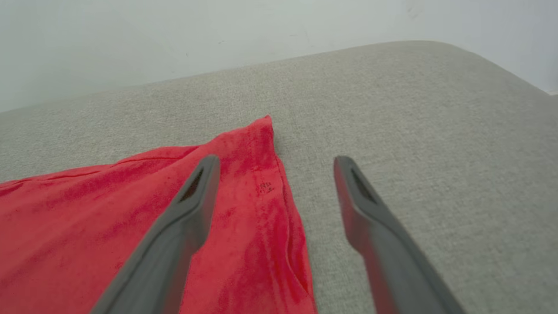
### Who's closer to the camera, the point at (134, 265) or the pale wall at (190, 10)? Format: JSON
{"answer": "point at (134, 265)"}

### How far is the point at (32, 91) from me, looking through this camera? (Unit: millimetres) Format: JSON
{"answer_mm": 545}

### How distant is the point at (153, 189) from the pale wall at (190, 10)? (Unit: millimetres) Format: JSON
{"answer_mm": 425}

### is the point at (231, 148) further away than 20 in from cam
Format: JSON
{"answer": false}

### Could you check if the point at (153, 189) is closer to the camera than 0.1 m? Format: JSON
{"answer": false}

